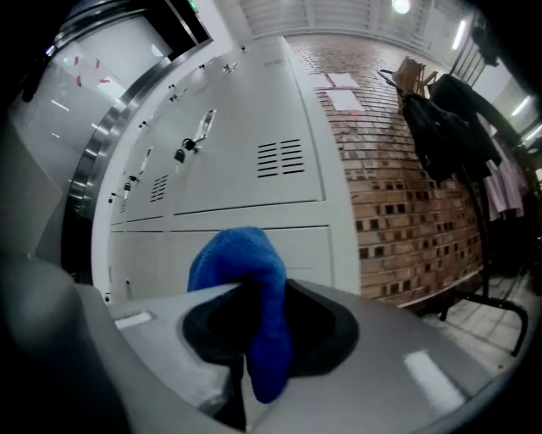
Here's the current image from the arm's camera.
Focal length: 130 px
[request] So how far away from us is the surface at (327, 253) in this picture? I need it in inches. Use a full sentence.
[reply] Relative to the camera, the surface at (327, 253) sits at a depth of 5.3 in.
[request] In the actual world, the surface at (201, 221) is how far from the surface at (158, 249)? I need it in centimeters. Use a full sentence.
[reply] The surface at (158, 249) lies at a distance from the surface at (201, 221) of about 13.4 cm.
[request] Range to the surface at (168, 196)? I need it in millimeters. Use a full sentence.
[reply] Looking through the camera, the surface at (168, 196) is about 228 mm away.
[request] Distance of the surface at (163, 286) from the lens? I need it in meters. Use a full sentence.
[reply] Looking through the camera, the surface at (163, 286) is about 0.184 m away.
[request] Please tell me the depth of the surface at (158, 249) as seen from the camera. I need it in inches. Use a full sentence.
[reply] The depth of the surface at (158, 249) is 8.1 in.
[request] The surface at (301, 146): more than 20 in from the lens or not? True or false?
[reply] False
